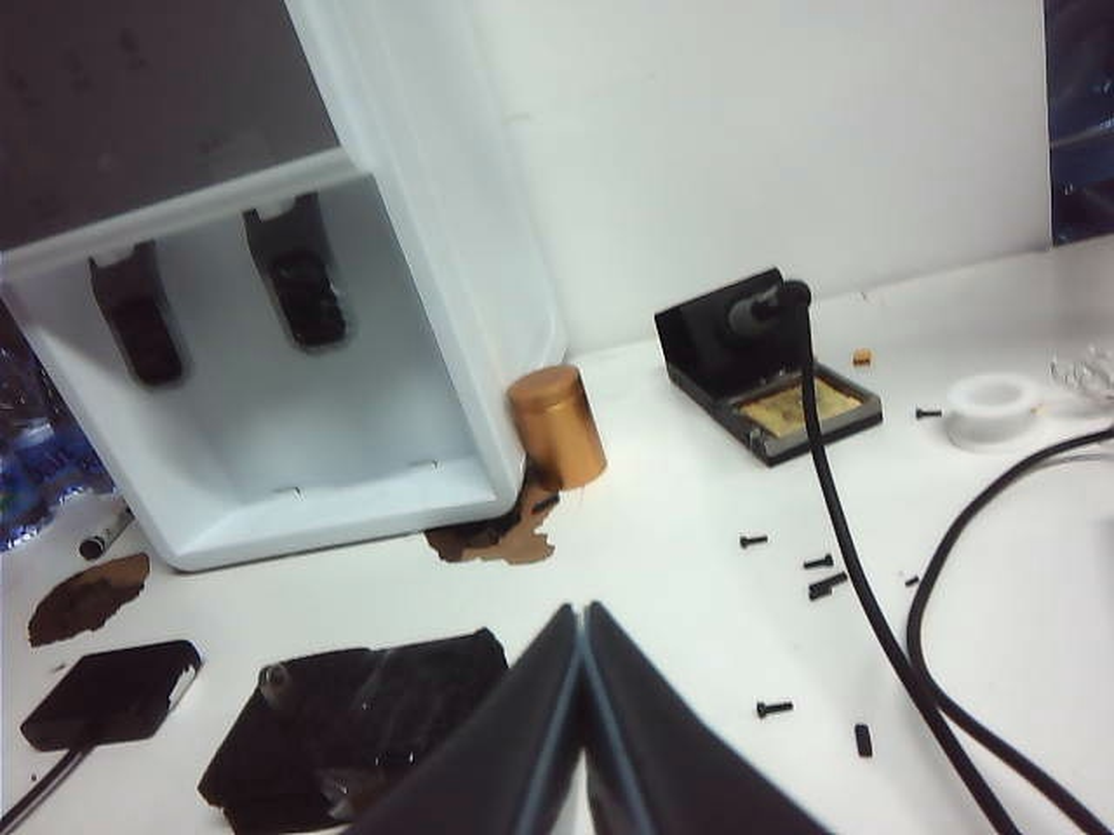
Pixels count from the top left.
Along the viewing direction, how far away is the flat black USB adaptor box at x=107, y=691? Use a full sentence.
Measured from the camera, the flat black USB adaptor box at x=107, y=691 is 39.4 cm away.

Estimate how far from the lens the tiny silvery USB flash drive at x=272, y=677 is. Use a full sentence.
From where the picture was taken, the tiny silvery USB flash drive at x=272, y=677 is about 34.5 cm away.

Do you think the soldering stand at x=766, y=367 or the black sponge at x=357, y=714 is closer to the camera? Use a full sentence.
For the soldering stand at x=766, y=367 versus the black sponge at x=357, y=714, closer to the camera is the black sponge.

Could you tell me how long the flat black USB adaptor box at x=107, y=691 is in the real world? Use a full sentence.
Taking its longest dimension, the flat black USB adaptor box at x=107, y=691 measures about 7.8 cm.

